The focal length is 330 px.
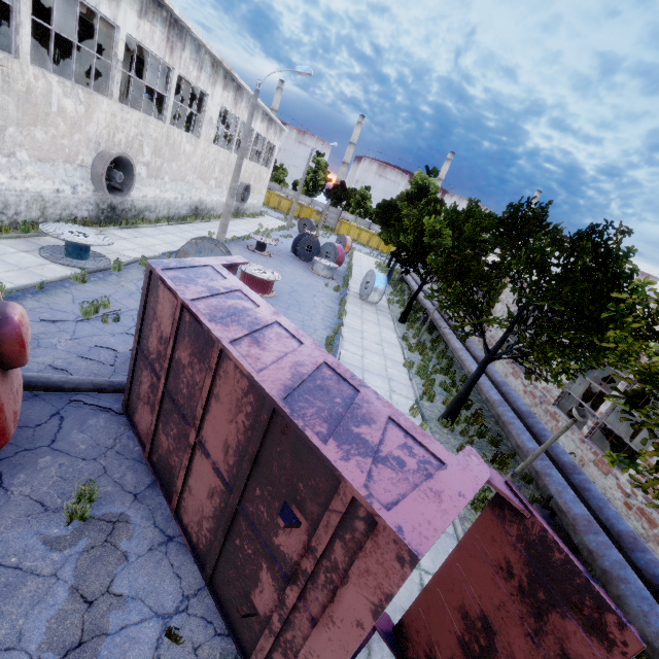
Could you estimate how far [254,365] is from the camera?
12.5ft

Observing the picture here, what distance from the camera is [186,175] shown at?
71.5 feet

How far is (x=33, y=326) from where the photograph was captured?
305 inches

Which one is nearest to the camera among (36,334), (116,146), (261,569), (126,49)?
(261,569)

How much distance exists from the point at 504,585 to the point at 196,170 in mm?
26034

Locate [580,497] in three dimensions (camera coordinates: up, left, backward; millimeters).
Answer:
(-4040, -6016, -7906)

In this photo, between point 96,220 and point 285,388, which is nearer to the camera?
point 285,388

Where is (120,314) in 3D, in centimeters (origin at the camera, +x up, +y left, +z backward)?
(43, 606, -957)

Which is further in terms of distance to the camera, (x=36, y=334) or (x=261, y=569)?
(x=36, y=334)

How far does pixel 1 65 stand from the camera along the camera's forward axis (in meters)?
9.80

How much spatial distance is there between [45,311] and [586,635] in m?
11.2

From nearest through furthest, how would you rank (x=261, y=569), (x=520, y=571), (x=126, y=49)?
(x=520, y=571)
(x=261, y=569)
(x=126, y=49)

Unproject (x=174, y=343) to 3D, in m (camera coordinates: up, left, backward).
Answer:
(-0.20, 2.28, -4.85)

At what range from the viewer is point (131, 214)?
17906 millimetres

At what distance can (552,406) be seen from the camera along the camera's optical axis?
12844 mm

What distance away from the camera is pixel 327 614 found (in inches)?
114

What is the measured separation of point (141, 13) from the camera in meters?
13.8

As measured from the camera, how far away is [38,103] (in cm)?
1120

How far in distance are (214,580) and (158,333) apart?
3.58 metres

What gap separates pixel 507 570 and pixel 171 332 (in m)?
5.01

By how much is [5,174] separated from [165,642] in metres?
14.5

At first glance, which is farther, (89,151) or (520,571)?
(89,151)

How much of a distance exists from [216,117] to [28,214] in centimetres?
1505
